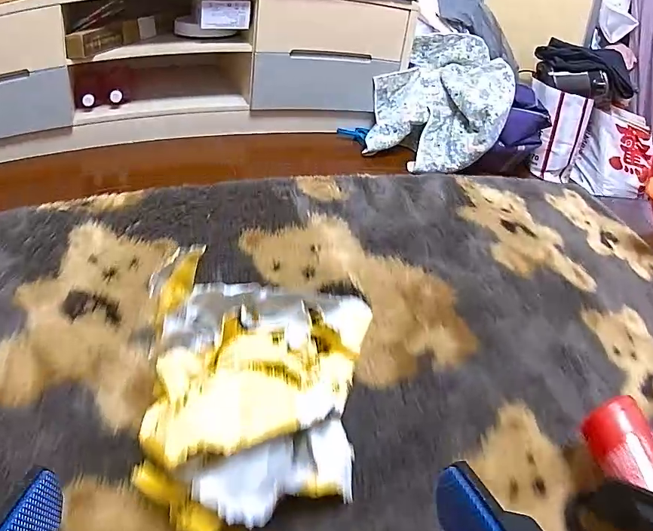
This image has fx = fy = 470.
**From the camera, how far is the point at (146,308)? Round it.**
about 21cm

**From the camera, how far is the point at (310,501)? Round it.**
about 15cm

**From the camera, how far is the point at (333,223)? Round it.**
about 29cm

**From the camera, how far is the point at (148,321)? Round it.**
about 20cm

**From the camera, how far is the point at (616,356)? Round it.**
about 25cm

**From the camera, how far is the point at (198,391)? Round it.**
about 11cm

